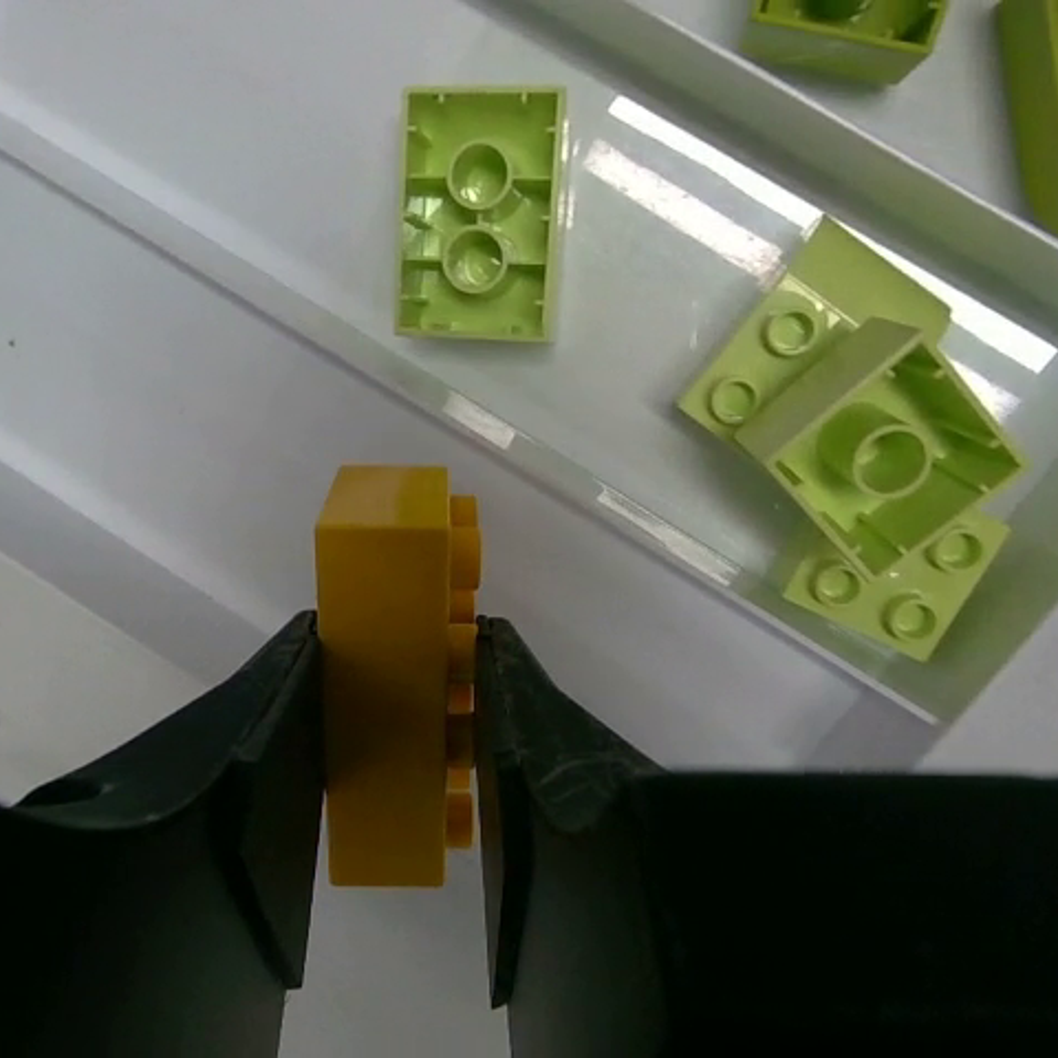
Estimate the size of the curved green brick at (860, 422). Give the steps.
Actual span ~ 3.6 cm
Edge pixels: (811, 366), (949, 524)
Span in pixels = sqrt((949 - 811)**2 + (524 - 366)**2) = 210 px
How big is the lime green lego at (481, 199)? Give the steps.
Actual span ~ 4.7 cm
Edge pixels: (476, 339), (485, 90)
Span in pixels = sqrt((485 - 476)**2 + (339 - 90)**2) = 249 px
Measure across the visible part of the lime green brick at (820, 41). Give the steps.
Actual span ~ 3.3 cm
Edge pixels: (743, 41), (935, 41)
Span in pixels = 935 - 743 = 192 px
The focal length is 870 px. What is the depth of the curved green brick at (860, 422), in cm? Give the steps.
Depth = focal length * actual span / span in pixels = 870 * 3.6 / 210 = 14.9 cm
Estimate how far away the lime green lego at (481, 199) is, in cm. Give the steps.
Depth = focal length * actual span / span in pixels = 870 * 4.7 / 249 = 16.4 cm
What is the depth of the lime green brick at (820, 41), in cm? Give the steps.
Depth = focal length * actual span / span in pixels = 870 * 3.3 / 192 = 15.0 cm
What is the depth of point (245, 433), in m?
0.215
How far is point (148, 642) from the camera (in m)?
0.199
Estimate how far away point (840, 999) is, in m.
0.029
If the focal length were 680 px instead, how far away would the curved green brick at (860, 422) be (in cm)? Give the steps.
Depth = focal length * actual span / span in pixels = 680 * 3.6 / 210 = 11.7 cm
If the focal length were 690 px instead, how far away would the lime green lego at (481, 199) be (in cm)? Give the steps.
Depth = focal length * actual span / span in pixels = 690 * 4.7 / 249 = 13.0 cm
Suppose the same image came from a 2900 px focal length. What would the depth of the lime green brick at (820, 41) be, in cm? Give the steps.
Depth = focal length * actual span / span in pixels = 2900 * 3.3 / 192 = 49.8 cm
